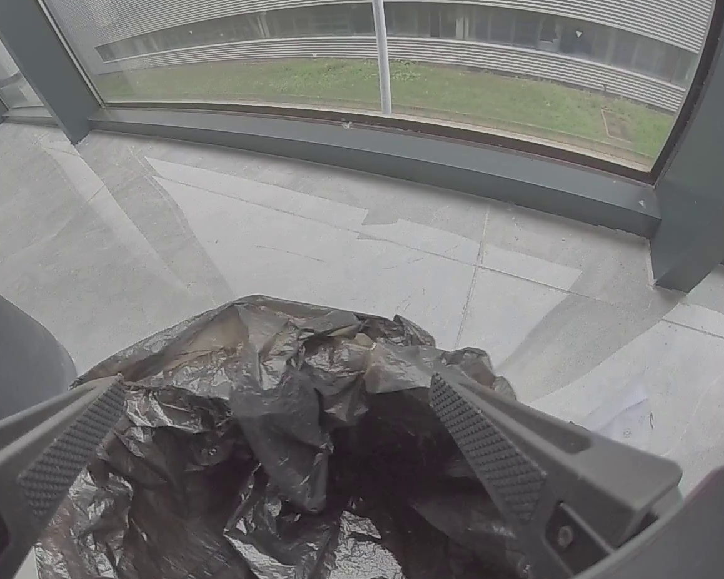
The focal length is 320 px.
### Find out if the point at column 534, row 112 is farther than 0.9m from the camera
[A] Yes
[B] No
B

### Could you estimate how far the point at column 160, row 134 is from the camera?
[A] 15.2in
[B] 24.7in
B

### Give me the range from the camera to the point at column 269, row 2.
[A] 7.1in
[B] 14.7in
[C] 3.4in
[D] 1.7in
B

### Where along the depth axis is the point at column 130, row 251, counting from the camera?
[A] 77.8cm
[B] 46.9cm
B

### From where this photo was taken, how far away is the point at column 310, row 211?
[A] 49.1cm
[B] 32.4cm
A

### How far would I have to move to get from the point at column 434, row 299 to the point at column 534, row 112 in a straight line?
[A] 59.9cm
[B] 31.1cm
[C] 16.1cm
B

